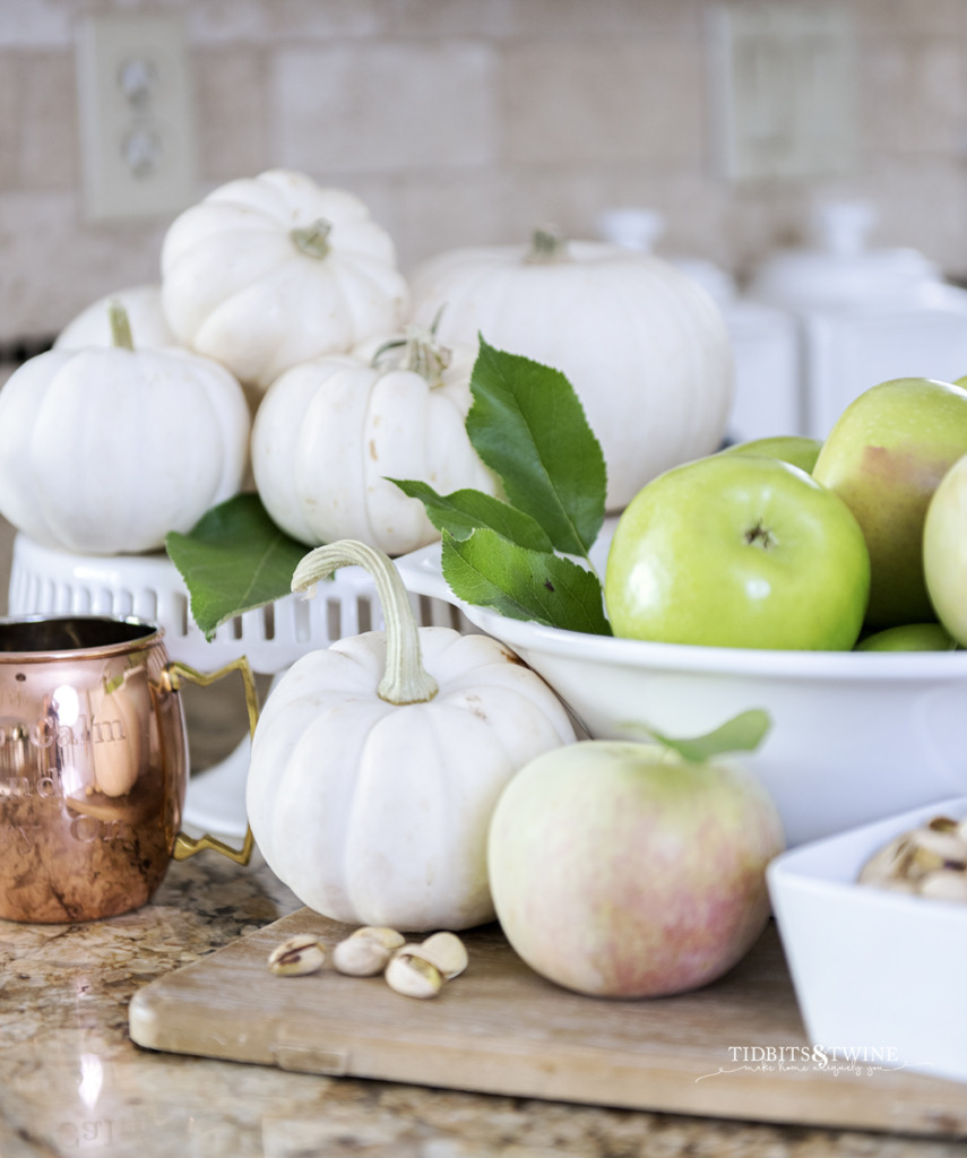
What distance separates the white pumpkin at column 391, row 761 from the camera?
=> 548mm
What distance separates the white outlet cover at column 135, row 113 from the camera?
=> 1290mm
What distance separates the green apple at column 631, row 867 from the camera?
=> 504mm
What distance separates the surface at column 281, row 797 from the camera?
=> 558mm
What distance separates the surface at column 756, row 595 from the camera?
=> 534mm
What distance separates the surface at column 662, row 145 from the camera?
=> 1584mm
